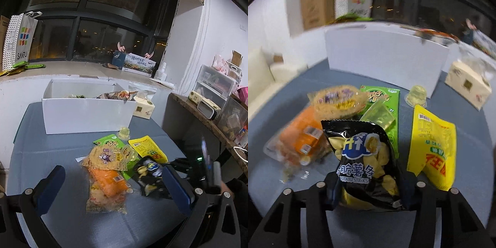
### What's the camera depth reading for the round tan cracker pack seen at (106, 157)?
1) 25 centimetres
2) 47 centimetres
1

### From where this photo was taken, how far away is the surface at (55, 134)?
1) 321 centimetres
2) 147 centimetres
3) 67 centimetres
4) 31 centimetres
4

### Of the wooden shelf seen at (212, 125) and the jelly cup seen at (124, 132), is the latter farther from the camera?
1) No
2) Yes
1

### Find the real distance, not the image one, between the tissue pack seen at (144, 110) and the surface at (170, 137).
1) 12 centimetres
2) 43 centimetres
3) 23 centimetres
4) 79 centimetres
4

